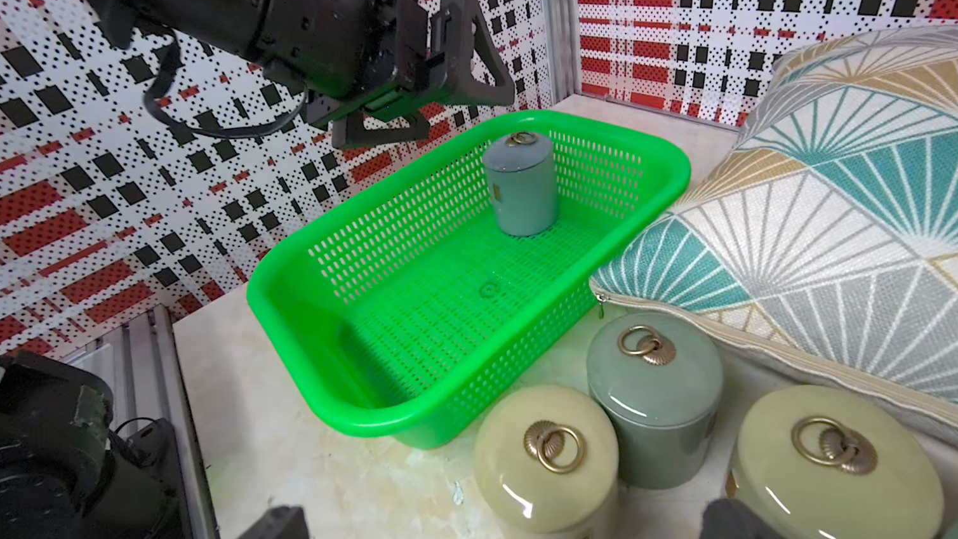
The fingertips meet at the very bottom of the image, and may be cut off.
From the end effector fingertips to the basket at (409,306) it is 378 millimeters.
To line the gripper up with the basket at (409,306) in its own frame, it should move 97 millimeters to the left and 129 millimeters down.
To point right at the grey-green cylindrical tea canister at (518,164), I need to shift 20 millimeters to the right and 1 millimeter up.
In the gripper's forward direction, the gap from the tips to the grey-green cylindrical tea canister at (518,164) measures 400 millimeters.
